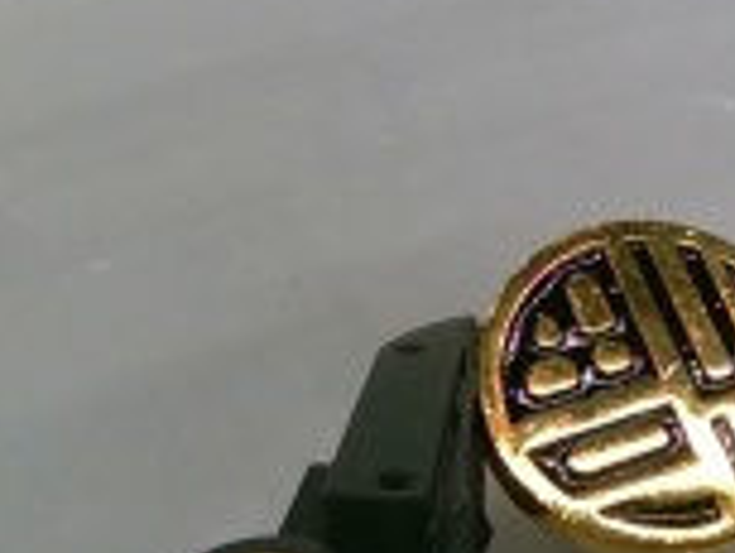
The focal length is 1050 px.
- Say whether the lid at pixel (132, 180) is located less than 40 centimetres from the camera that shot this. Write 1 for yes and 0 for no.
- 1
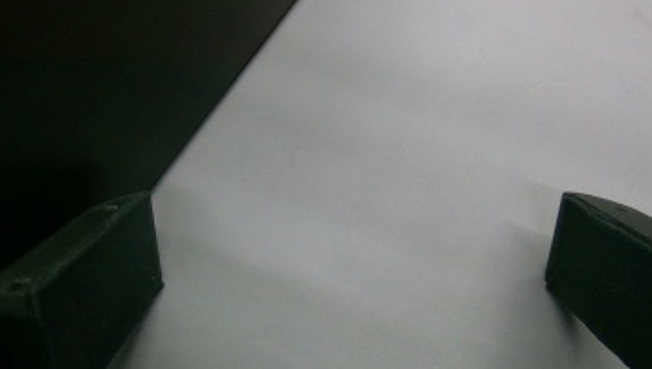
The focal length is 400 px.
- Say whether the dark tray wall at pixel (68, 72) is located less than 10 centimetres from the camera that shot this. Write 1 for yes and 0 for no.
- 1
